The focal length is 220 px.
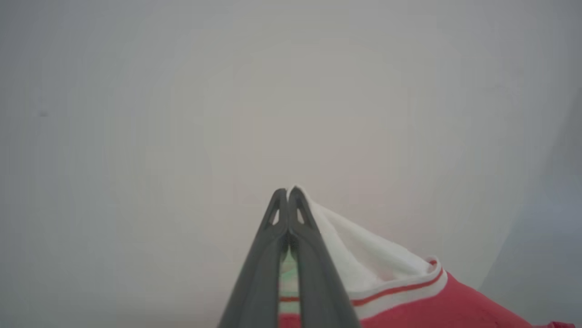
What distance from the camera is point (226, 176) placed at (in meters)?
0.328

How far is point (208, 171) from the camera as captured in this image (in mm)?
321

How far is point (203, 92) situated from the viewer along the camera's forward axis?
306 mm

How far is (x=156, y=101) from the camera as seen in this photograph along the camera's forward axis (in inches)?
11.51

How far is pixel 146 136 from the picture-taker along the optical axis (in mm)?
296
